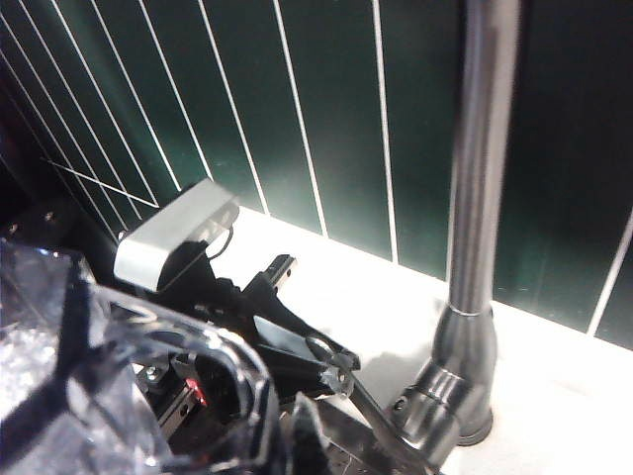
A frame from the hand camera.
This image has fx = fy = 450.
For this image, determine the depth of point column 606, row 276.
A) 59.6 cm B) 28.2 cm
B
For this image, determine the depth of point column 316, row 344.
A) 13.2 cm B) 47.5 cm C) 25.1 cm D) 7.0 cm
C
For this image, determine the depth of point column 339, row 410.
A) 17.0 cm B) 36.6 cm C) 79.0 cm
B
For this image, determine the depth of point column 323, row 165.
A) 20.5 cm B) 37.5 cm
B
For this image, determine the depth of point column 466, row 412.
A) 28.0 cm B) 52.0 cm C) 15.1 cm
A
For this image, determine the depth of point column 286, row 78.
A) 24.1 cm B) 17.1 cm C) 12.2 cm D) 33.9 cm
D
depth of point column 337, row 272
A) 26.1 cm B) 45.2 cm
B
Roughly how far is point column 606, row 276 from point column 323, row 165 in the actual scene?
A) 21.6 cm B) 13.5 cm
A
